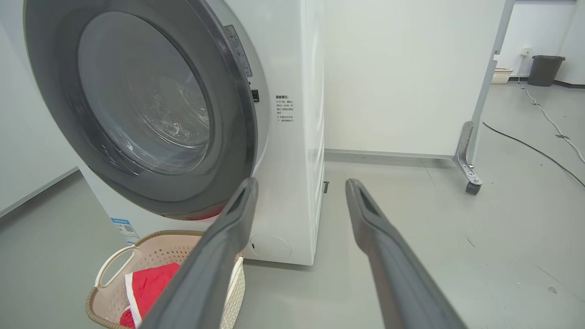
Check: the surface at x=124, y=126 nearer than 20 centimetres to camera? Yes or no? No
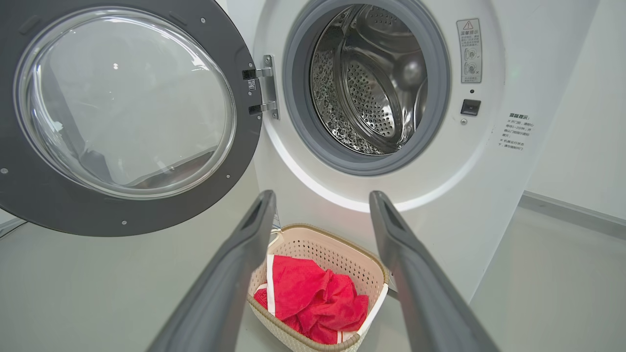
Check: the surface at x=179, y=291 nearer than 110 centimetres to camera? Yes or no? Yes
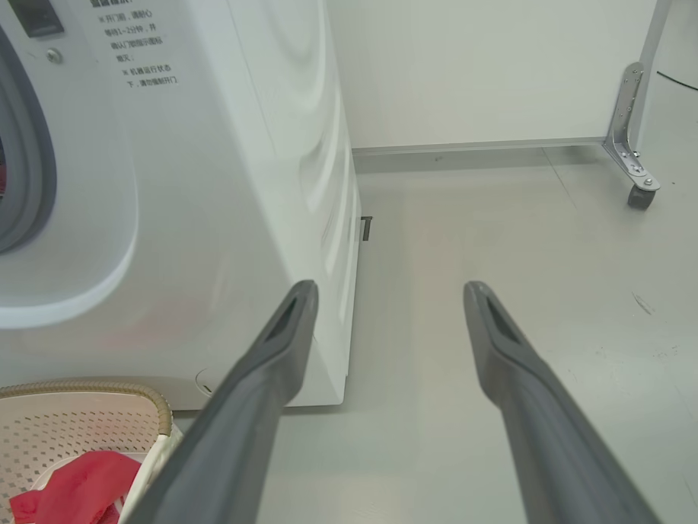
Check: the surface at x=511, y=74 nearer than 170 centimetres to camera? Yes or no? Yes
